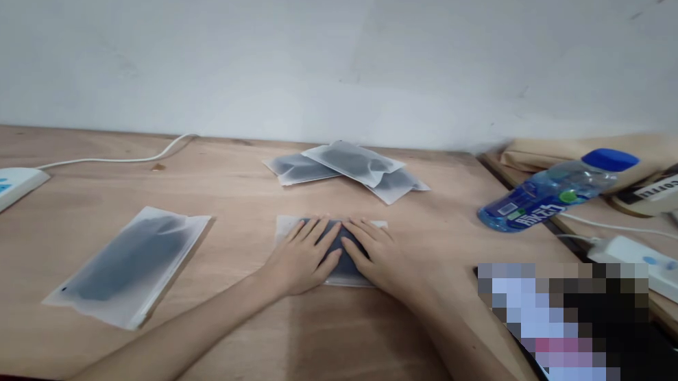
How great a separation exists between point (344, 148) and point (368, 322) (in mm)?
385

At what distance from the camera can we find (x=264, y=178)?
461 millimetres

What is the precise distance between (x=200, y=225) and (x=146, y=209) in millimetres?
112

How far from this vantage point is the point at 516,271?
1.306 feet

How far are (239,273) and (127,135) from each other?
1.881 feet

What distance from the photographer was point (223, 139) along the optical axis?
1.782ft

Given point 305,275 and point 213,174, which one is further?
point 213,174

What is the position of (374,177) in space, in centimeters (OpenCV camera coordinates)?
(6.5, -3.4, 44.5)

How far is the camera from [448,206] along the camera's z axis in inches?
19.36

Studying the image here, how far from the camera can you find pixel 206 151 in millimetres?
490

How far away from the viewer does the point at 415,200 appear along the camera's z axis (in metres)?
0.49

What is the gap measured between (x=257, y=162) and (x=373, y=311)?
1.366 ft

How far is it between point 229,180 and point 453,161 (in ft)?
1.82

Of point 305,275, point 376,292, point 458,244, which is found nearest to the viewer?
point 305,275

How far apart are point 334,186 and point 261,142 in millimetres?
282

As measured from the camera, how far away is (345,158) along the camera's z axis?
46.3 centimetres

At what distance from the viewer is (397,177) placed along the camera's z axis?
1.553 ft

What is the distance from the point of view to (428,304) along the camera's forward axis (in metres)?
0.28

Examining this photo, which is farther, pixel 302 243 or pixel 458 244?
pixel 458 244

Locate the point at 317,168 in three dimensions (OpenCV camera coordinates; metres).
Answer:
(-0.047, -0.061, 0.464)

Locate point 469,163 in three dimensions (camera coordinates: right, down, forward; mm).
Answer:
(319, -93, 629)

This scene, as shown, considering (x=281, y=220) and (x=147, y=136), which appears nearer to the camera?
(x=281, y=220)

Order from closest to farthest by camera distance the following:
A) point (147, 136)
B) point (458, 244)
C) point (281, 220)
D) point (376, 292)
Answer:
point (376, 292)
point (281, 220)
point (458, 244)
point (147, 136)
